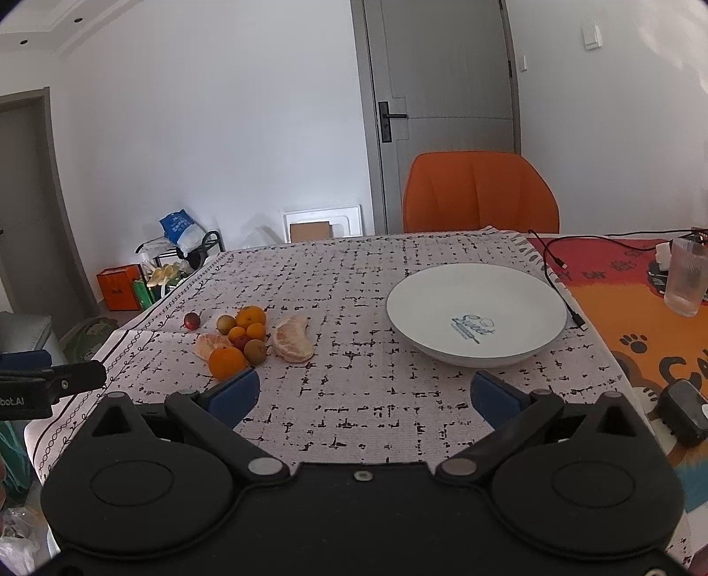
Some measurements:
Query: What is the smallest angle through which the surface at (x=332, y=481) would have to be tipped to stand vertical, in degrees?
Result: 73
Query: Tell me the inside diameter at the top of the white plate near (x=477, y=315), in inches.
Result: 7.6
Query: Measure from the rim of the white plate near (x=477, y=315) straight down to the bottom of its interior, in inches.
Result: 1.3
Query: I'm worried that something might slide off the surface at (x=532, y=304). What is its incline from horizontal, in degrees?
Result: 36
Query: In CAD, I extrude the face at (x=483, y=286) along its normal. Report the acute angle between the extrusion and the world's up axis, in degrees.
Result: 32
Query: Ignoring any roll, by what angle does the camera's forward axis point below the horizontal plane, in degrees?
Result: 27
